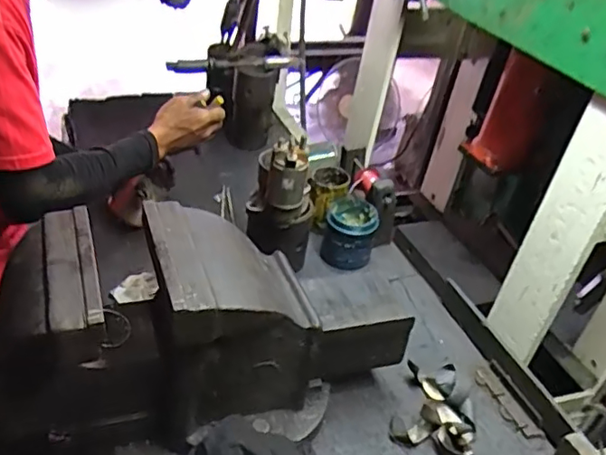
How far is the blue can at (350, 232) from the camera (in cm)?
107.9
